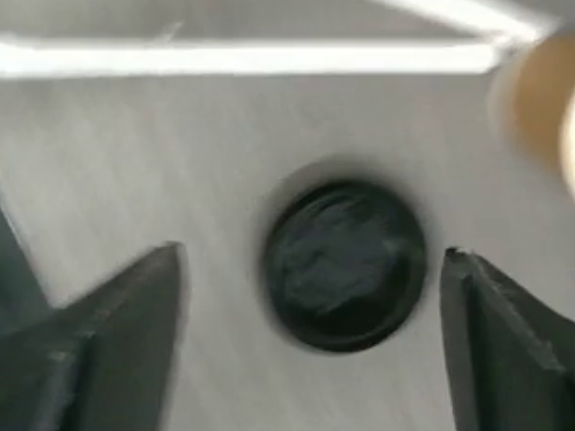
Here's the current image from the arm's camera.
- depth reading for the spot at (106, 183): 347 millimetres
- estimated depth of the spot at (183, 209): 358 millimetres
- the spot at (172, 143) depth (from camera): 348 millimetres
